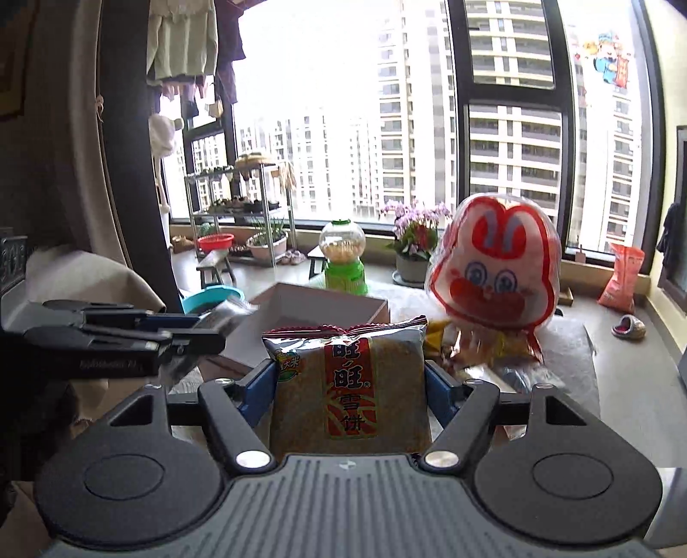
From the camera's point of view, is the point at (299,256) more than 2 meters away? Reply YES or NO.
YES
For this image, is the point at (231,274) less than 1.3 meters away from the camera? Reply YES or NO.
NO
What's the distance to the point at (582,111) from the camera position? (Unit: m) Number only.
1.34
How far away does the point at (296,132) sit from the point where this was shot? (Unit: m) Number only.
2.33
